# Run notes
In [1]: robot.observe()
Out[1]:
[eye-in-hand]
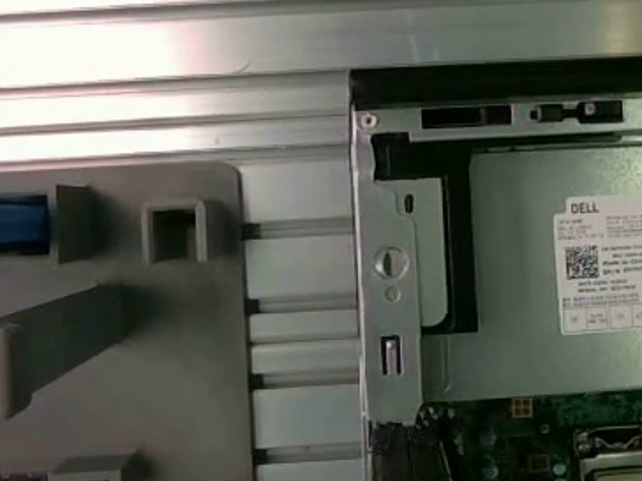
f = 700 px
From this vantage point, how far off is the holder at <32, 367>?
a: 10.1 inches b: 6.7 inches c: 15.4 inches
a: 10.1 inches
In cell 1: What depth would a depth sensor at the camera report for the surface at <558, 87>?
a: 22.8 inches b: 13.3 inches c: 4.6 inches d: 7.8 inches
d: 7.8 inches
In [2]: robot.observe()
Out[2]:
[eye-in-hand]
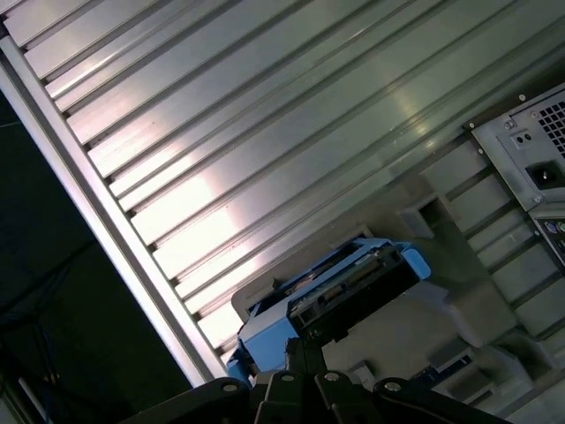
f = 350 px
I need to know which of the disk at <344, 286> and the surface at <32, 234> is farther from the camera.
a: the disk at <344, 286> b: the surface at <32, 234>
b: the surface at <32, 234>
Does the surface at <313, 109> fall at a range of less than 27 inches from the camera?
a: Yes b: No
a: Yes
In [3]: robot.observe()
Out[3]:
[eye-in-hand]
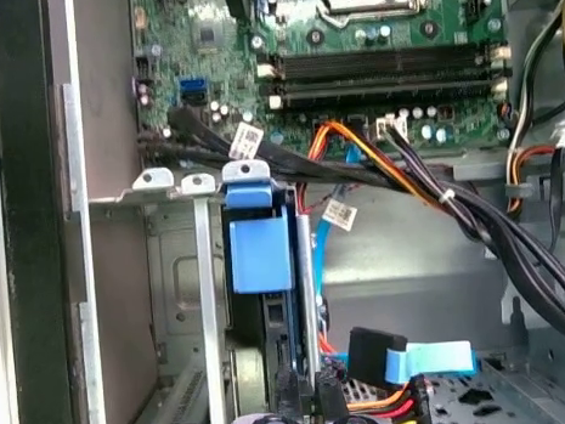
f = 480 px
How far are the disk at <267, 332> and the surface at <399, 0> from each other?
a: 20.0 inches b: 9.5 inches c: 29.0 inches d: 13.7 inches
b: 9.5 inches
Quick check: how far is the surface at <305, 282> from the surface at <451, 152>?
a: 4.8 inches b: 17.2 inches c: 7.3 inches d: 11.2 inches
c: 7.3 inches
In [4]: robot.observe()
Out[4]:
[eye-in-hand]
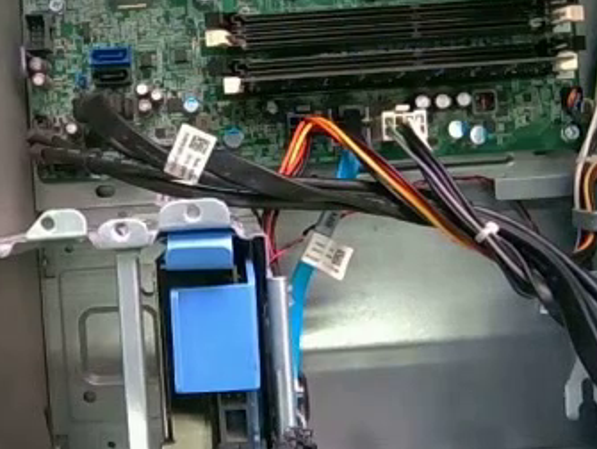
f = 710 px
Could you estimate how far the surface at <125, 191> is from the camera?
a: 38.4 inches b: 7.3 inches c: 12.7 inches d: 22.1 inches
c: 12.7 inches
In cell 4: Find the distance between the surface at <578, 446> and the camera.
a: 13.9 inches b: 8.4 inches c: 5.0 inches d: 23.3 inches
a: 13.9 inches
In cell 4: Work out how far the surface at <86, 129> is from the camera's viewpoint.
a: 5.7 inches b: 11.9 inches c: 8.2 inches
b: 11.9 inches
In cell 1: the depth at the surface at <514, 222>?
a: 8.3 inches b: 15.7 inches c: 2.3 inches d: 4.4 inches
a: 8.3 inches
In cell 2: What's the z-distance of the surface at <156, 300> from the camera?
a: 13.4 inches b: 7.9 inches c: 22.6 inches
a: 13.4 inches
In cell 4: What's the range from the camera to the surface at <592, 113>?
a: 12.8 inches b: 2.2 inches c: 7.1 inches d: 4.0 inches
a: 12.8 inches
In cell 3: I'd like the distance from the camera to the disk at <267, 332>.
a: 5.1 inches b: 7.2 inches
b: 7.2 inches
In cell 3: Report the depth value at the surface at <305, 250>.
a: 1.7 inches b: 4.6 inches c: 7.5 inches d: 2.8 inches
c: 7.5 inches
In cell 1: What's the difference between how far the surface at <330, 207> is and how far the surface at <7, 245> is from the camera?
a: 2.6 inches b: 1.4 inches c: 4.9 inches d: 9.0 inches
a: 2.6 inches
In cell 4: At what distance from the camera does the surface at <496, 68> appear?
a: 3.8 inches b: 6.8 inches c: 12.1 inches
c: 12.1 inches
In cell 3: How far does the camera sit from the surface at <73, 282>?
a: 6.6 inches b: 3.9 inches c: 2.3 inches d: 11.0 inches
a: 6.6 inches
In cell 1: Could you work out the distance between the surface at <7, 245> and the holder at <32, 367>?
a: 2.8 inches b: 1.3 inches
a: 2.8 inches
